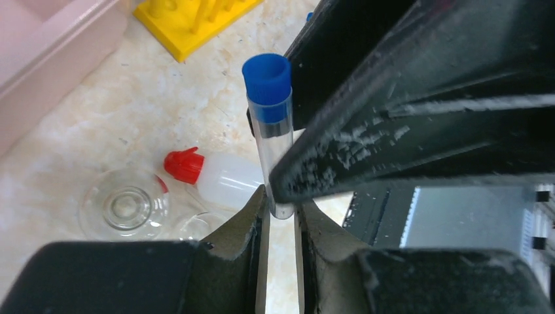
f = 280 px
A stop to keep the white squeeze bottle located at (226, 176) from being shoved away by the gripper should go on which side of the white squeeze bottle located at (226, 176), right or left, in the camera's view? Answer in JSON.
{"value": "left"}

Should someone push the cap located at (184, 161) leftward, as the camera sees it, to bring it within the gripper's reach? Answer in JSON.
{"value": "no"}

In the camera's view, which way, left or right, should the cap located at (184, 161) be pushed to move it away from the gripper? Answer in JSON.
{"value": "left"}

